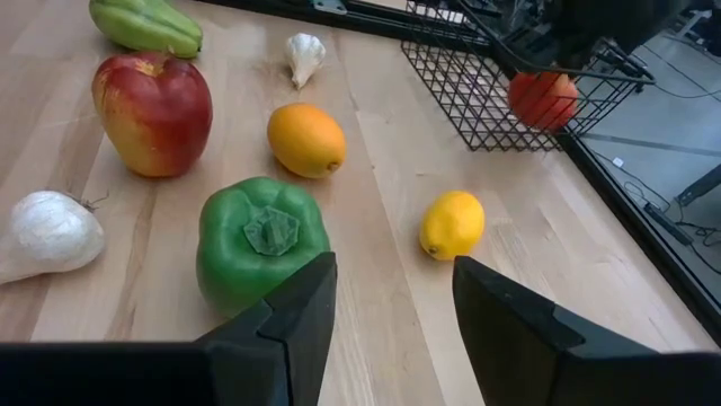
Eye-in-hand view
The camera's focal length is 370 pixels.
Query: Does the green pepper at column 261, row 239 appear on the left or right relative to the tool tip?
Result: I'm going with left.
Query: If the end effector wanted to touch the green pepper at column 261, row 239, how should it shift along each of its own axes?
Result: Move the gripper 6.4 centimeters left, 2.9 centimeters down and 7.8 centimeters forward.
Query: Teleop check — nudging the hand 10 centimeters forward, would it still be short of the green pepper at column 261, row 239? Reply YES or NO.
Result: NO
